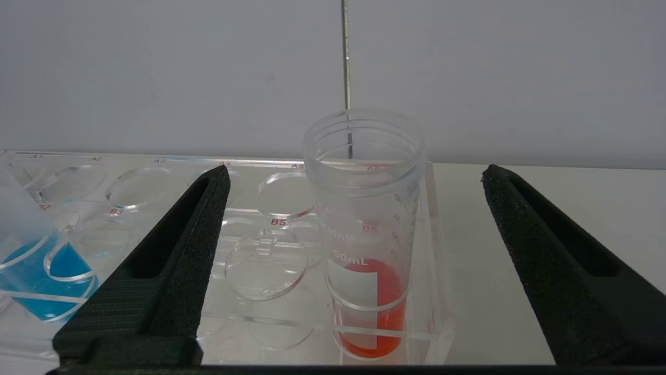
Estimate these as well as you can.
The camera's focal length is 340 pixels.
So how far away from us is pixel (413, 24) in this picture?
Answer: About 21.8 cm
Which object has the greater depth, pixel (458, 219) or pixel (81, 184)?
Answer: Pixel (81, 184)
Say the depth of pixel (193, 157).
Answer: About 30.0 cm
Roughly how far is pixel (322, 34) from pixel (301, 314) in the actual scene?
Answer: About 18.1 cm
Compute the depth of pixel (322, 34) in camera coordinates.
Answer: About 23.0 cm
